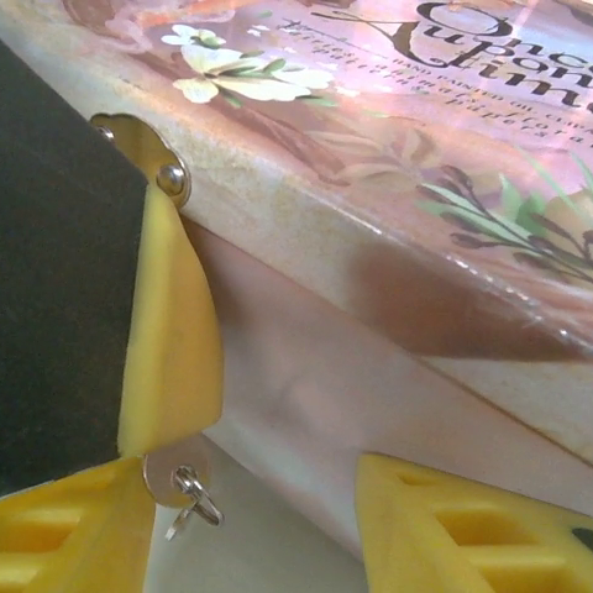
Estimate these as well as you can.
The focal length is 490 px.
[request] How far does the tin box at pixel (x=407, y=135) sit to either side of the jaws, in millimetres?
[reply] 26 mm to the right.
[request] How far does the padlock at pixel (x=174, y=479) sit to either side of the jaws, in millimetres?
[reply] 15 mm to the left.
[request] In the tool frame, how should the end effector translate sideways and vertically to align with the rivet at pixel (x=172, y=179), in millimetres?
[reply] 14 mm to the left, then 54 mm up.
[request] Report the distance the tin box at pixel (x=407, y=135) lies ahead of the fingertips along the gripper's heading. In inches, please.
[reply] About 0.8 in.
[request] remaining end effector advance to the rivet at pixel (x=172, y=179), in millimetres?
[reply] About 13 mm.
